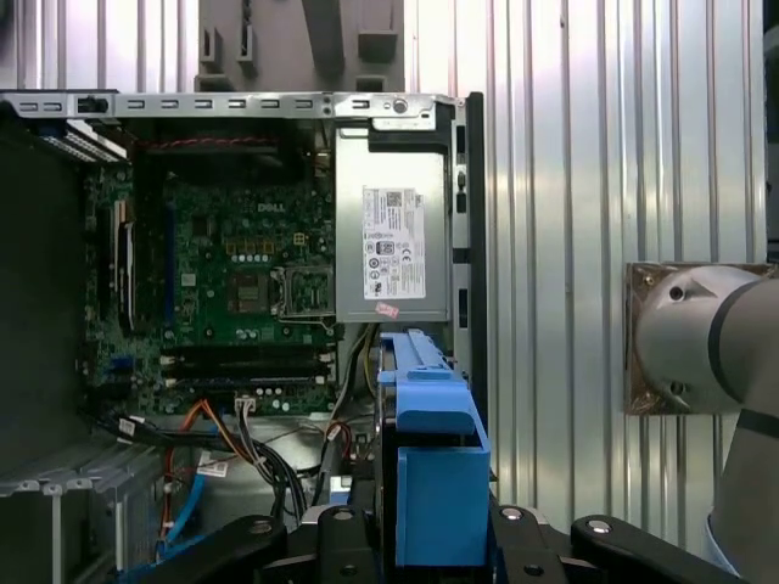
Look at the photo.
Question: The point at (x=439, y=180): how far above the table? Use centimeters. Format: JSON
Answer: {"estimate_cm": 16.2}

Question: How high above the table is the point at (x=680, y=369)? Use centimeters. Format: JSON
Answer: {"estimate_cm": 6.0}

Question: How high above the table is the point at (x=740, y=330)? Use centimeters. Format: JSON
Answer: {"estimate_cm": 12.8}

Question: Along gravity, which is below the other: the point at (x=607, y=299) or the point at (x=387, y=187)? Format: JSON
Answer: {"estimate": "point at (x=607, y=299)"}

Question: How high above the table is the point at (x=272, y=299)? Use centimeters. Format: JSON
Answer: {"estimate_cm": 2.1}

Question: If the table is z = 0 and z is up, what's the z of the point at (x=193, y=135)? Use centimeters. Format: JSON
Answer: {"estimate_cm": 16.2}

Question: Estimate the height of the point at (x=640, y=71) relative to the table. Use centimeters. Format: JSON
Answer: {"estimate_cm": 0.0}

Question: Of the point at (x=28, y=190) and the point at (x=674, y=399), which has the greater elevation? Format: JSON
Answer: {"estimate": "point at (x=28, y=190)"}

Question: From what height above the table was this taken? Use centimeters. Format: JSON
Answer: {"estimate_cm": 49.8}

